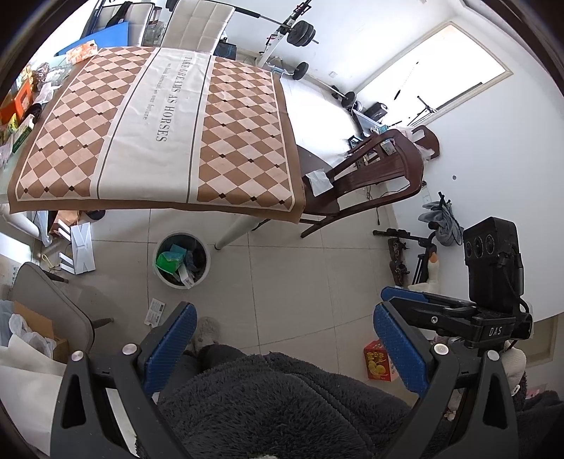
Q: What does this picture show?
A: A wide-angle view of a cluttered room shows a table with a patterned cloth, chairs, a bin and exercise weights, with gripper jaws at the bottom edge.
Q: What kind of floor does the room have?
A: The room has a tiled floor.
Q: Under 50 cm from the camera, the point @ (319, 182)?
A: No.
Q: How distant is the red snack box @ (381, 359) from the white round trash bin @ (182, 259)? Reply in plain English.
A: About 147.7 cm, straight-line.
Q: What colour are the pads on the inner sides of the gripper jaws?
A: The pads are blue.
